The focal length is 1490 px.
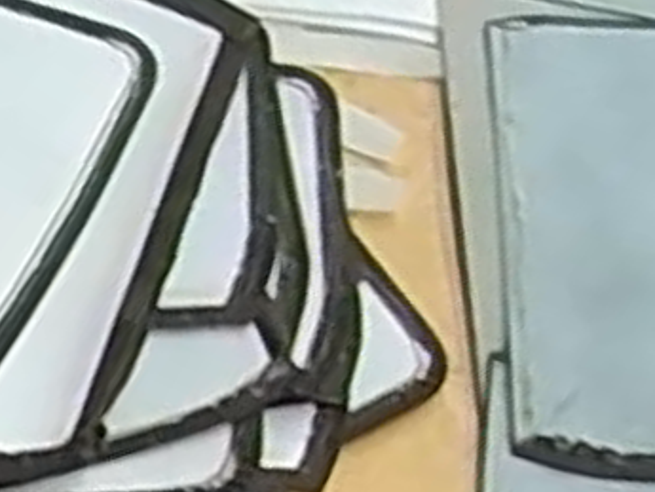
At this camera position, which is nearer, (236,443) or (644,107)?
(236,443)

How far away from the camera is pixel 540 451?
471 millimetres

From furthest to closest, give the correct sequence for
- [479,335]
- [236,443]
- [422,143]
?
[422,143] > [479,335] > [236,443]

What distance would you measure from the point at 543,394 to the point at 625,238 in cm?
7.3

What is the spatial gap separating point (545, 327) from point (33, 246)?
0.561 feet

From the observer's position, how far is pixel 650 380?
482 millimetres

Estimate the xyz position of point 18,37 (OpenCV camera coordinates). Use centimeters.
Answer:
(-11.1, -7.5, 53.3)

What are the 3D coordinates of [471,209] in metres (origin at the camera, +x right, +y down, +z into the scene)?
(0.052, -0.013, 0.537)

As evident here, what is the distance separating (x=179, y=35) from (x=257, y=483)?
180 mm

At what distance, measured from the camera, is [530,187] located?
543 millimetres

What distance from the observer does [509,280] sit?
1.663 ft

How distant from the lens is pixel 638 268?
1.677 feet

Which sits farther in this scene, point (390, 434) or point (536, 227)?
point (536, 227)

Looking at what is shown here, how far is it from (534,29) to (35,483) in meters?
0.285

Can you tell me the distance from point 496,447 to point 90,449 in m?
0.128

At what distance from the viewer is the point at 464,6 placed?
607 mm

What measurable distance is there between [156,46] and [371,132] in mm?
86

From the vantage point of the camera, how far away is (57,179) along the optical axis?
1.603ft

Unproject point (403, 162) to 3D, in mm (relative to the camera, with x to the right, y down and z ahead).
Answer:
(28, -31, 554)

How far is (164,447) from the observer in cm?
44.0

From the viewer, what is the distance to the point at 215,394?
1.490 feet

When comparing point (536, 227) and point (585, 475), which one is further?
point (536, 227)

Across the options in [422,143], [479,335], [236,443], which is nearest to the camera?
[236,443]
